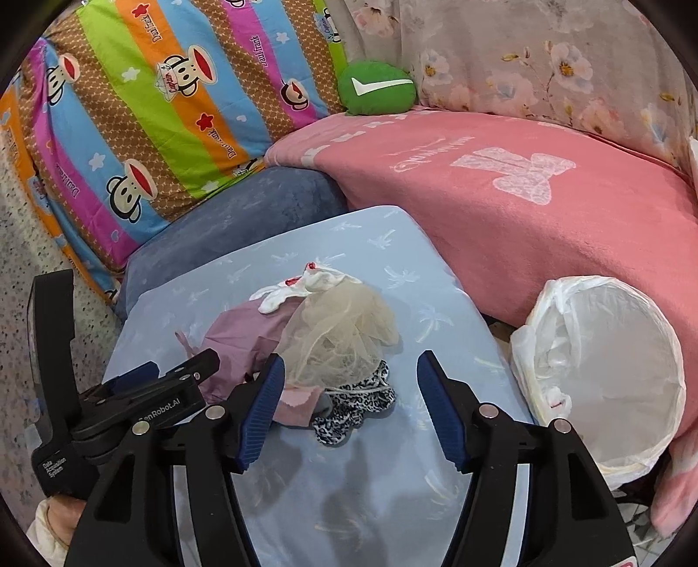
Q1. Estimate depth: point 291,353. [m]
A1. 0.21 metres

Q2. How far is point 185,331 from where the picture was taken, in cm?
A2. 38 centimetres

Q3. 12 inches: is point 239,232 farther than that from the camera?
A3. yes

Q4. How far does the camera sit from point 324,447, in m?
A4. 0.22 metres

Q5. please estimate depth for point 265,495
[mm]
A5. 189 millimetres

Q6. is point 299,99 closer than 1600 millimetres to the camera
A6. yes

